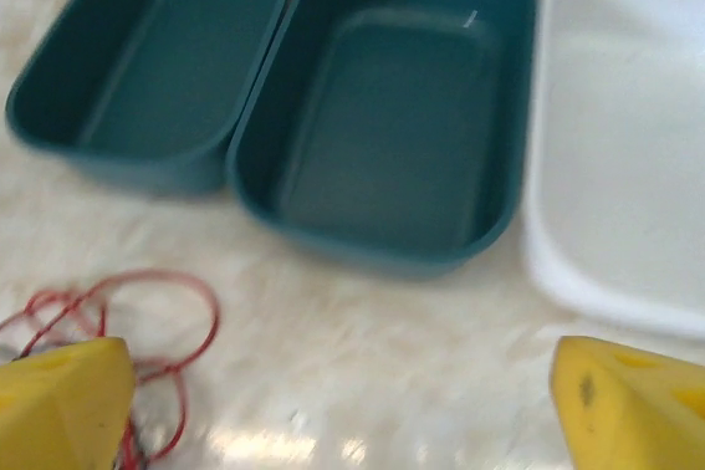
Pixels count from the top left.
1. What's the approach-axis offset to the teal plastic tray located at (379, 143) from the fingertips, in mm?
~258 mm
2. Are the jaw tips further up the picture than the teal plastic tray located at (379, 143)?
no
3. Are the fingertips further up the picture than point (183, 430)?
yes
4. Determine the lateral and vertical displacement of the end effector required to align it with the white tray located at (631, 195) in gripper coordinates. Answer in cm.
19.0 cm right; 7.6 cm down
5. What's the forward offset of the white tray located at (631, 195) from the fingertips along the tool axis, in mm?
~210 mm
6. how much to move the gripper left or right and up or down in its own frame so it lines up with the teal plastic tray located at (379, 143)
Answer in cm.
2.9 cm right; 5.9 cm down
